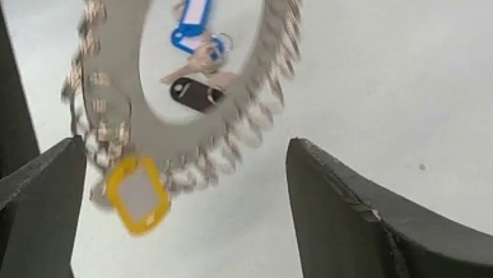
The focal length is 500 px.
The distance between the lens and the black tag near [187, 92] is 39.2 centimetres.
The yellow tag near [136, 191] is approximately 2.1 centimetres in width.
